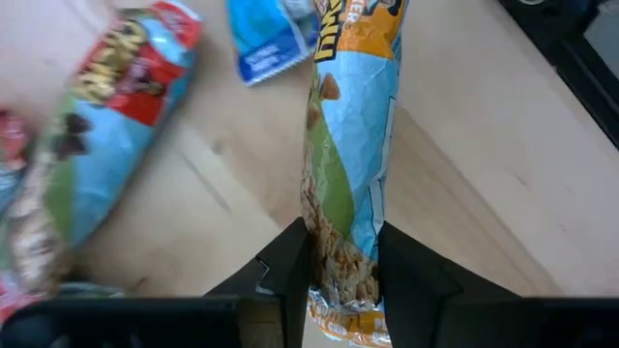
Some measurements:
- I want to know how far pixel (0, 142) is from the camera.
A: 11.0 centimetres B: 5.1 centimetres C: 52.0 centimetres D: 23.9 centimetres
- A
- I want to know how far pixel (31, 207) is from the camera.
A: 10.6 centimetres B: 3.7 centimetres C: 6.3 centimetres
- A
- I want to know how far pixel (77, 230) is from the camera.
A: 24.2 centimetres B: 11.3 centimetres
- B
